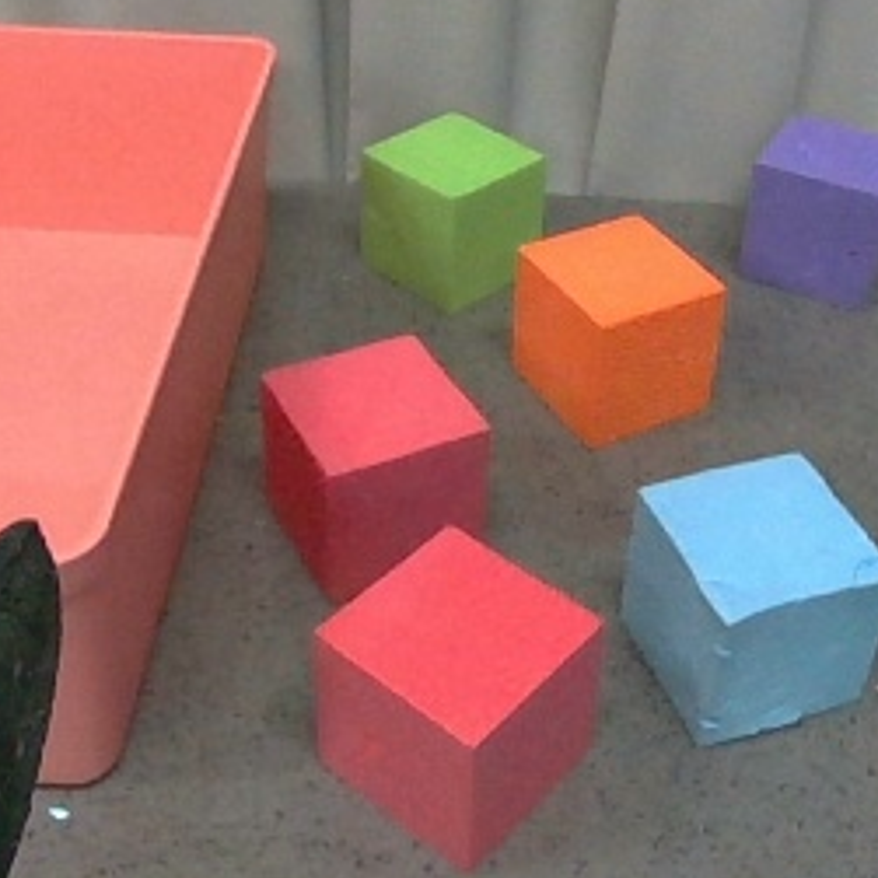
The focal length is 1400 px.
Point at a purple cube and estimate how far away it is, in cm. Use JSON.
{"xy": [827, 176], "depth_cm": 62.8}
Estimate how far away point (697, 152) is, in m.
0.715
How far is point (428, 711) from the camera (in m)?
0.369
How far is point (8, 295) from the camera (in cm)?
62.0
